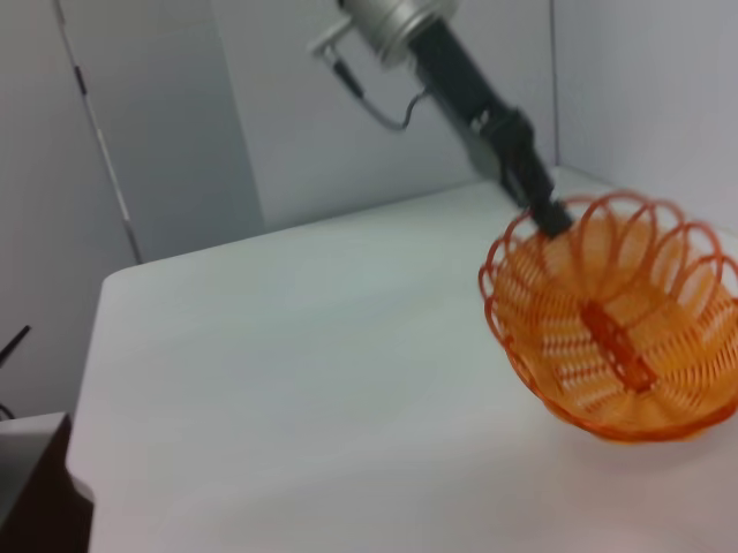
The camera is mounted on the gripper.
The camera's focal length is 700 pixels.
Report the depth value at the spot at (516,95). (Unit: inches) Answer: approximately 35.0 inches
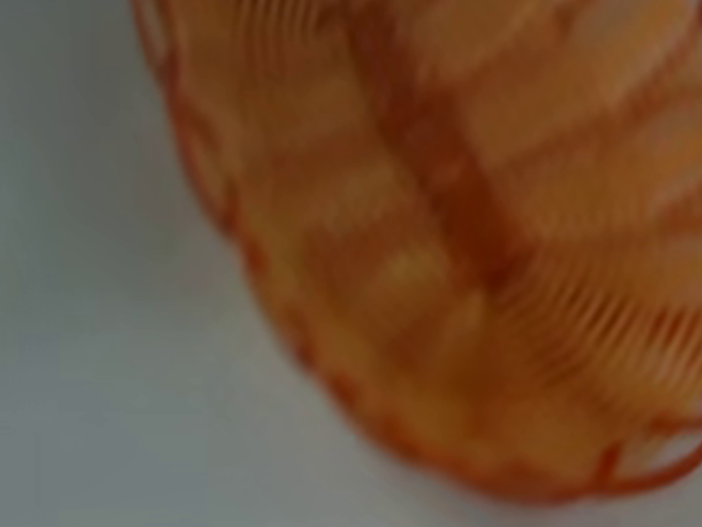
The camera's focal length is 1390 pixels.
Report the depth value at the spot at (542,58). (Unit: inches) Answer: approximately 12.9 inches
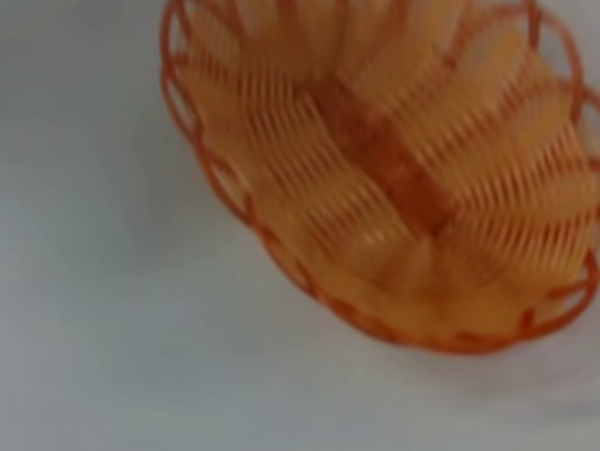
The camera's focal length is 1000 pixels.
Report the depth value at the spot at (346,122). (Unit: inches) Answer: approximately 14.5 inches
